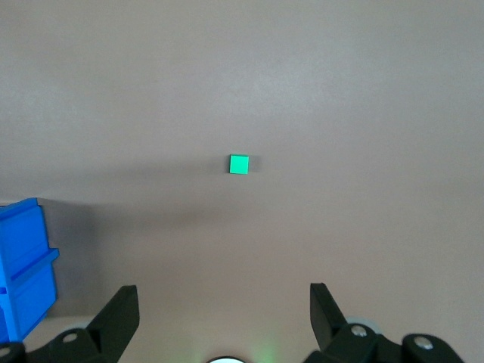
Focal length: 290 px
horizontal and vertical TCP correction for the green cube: Right: 6 mm and up: 52 mm
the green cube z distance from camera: 575 mm
